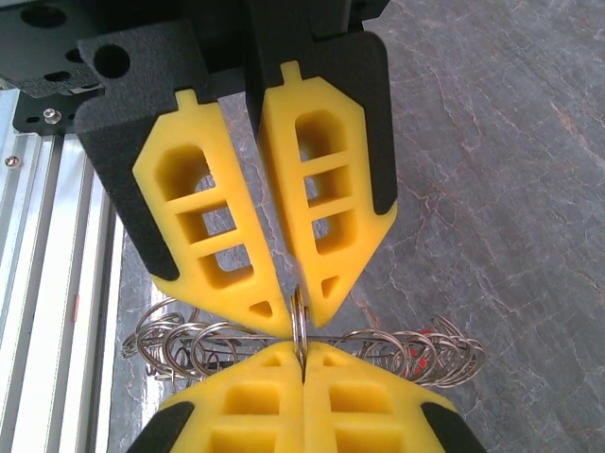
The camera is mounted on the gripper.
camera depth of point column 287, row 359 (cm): 8.1
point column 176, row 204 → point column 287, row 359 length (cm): 4.1
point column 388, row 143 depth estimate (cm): 8.5
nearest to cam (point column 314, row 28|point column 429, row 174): point column 314, row 28
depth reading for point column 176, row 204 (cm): 7.8
